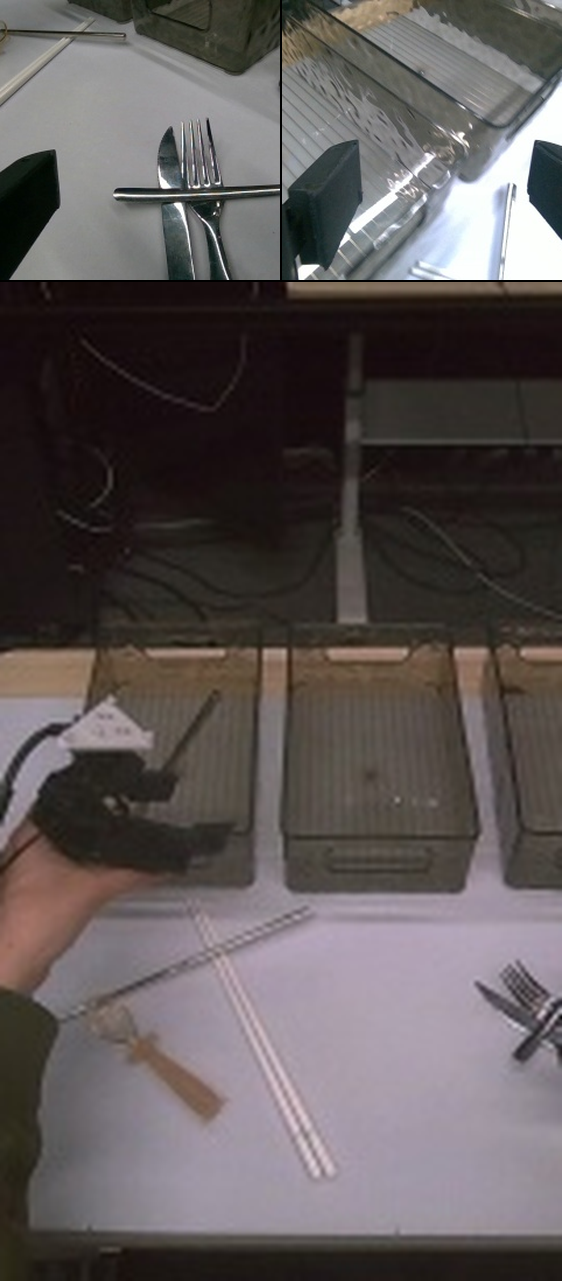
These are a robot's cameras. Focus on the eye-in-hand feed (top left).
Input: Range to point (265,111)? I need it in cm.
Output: Around 18.9cm
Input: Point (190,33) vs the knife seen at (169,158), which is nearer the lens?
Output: The knife seen at (169,158)
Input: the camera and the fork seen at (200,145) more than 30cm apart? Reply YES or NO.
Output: NO
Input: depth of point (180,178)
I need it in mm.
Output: Around 158mm
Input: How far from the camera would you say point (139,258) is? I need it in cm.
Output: Around 13.3cm
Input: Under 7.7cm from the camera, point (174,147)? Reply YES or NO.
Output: NO
